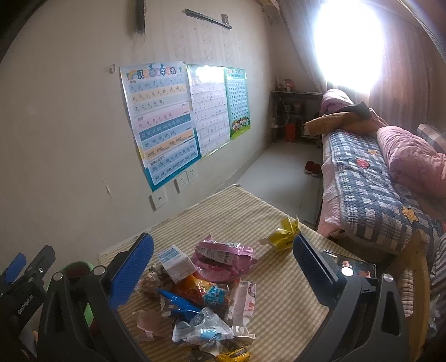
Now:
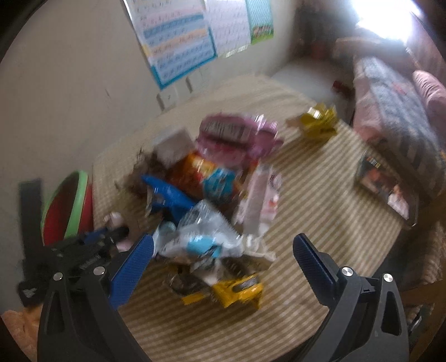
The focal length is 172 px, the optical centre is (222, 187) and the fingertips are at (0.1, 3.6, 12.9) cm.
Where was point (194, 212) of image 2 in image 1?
[200, 315]
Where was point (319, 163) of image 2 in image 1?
[286, 268]
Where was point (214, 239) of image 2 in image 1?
[215, 330]
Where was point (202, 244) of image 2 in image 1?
[209, 333]
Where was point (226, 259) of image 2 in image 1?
[223, 341]
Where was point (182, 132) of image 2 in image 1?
[186, 260]
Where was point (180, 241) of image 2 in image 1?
[195, 333]
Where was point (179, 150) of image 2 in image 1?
[184, 273]
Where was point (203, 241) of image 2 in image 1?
[209, 332]
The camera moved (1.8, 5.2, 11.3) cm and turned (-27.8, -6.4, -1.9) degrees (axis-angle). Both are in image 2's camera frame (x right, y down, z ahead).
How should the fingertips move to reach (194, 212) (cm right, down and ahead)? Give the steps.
Match in image 1: (200, 315)
Lens distortion: too large to triangulate
Depth ≈ 17.6 cm
Right of the camera = (x - centre x) · depth / focal length = (194 - 222) · 17.6 / 172 = -2.9 cm
Down from the camera = (y - centre y) · depth / focal length = (212 - 187) · 17.6 / 172 = 2.6 cm
Offset = (right, down, depth) - fingertips = (-2.9, 2.6, 17.6) - (0.1, 3.6, 12.9) = (-3.0, -1.0, 4.7) cm
Between the fingers? no
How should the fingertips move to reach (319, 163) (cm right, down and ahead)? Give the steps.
Match in image 1: (286, 268)
Lens distortion: too large to triangulate
Depth ≈ 24.7 cm
Right of the camera ≈ 15.9 cm
Down from the camera ≈ -4.0 cm
Offset = (right, down, depth) - fingertips = (15.9, -4.0, 24.7) - (0.1, 3.6, 12.9) = (15.8, -7.6, 11.8) cm
Between the fingers? no
